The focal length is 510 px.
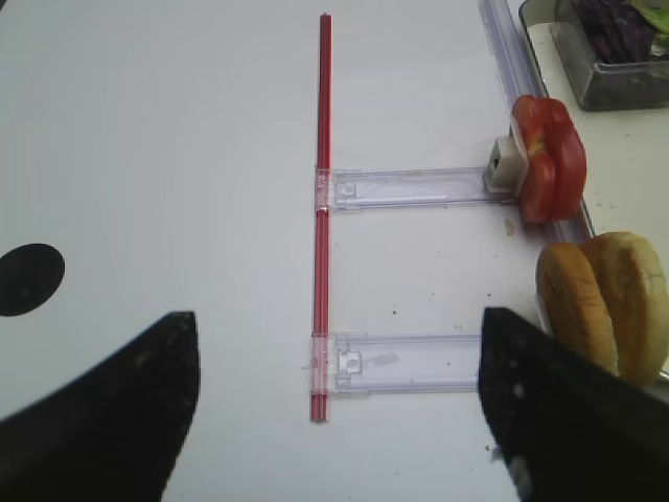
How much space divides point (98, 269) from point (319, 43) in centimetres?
29.3

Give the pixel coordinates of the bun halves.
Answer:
(601, 303)

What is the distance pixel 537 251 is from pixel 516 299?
0.139 ft

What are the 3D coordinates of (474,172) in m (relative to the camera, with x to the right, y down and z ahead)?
(0.110, -0.044, 0.408)

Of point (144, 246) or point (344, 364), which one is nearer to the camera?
point (344, 364)

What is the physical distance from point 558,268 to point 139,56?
0.441 meters

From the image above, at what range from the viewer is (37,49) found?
20.98 inches

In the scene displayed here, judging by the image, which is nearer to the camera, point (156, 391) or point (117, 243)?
point (156, 391)

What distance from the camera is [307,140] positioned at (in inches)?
17.24

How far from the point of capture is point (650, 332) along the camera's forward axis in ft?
0.817

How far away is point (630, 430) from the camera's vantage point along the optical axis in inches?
2.67

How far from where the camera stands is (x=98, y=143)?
0.453 meters

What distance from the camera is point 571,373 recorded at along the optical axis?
0.086 meters

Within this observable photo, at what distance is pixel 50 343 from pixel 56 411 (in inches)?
12.76

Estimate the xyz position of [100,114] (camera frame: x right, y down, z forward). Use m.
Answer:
(-0.216, -0.103, 0.474)

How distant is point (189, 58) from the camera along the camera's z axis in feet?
1.666

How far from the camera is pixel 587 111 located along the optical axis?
16.99 inches

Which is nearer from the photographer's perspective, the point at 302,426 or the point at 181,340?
the point at 181,340
